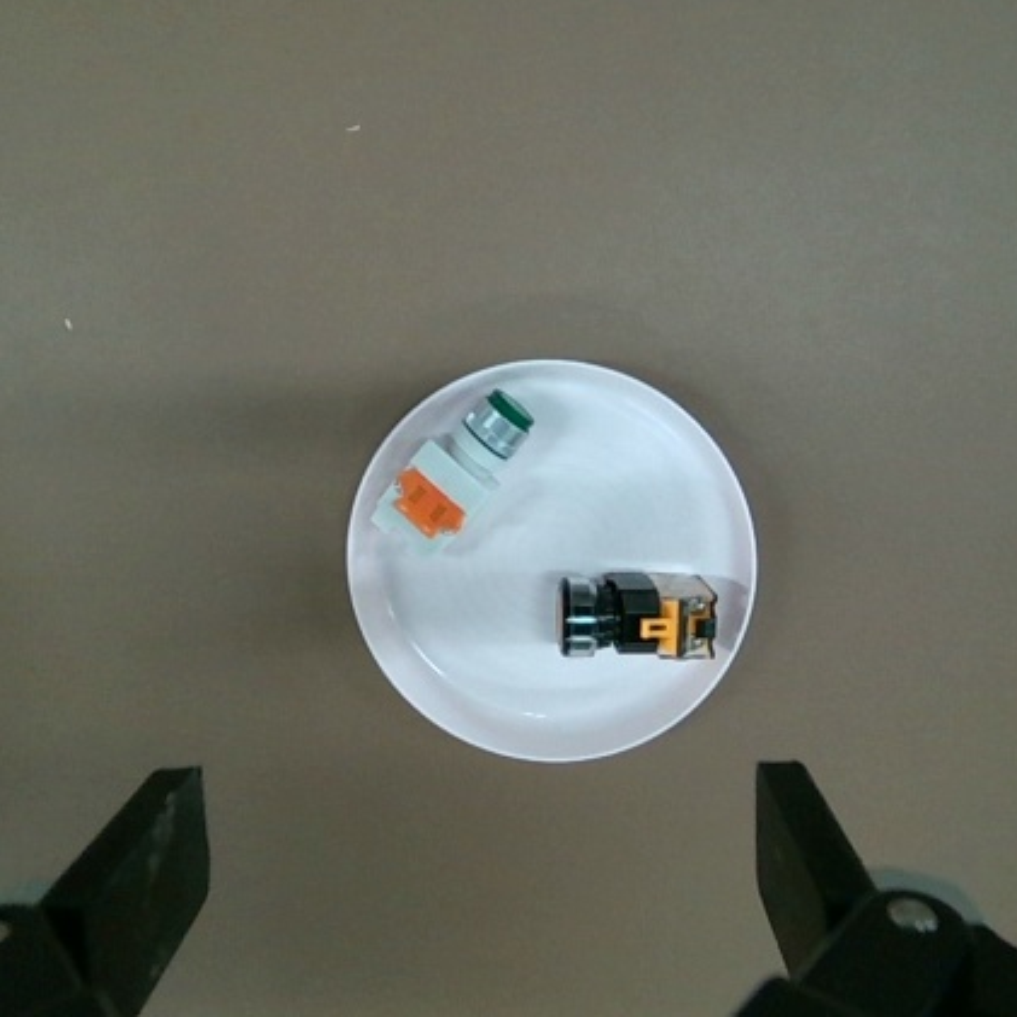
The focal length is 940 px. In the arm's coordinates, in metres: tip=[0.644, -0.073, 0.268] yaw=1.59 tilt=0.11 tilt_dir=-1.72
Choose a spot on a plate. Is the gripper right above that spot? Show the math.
Plate: at (619, 484)
Going straight down, the gripper lands at: (579, 512)
Error right in the image ≈ 0.019 m
Error up in the image ≈ 0.014 m
Image right, in the arm's axes = (cos(yaw), sin(yaw)) = (cos(1.59), sin(1.59)) = (-0.019, 1.000)
Image up, in the arm's axes = (-sin(yaw), cos(yaw)) = (-1.000, -0.019)
Move = error right × image right + error up × image up = 0.019 × (-0.019, 1.000) + 0.014 × (-1.000, -0.019) = (-0.014, 0.019) m
Goal = tip + move = (0.644, -0.073) + (-0.014, 0.019) = (0.630, -0.054) m
Distance to move = √((-0.014)² + 0.019²) = 0.024 m
Lined up (within 0.02 m)? 0.024 ≥ 0.02, so no
